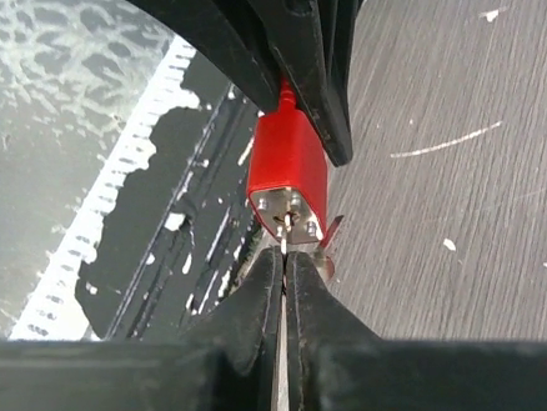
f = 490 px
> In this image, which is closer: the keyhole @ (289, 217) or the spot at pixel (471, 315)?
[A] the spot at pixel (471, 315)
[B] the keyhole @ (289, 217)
[B]
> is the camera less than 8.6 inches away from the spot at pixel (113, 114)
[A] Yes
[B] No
[B]
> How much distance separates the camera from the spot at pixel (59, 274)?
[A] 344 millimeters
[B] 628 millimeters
[A]
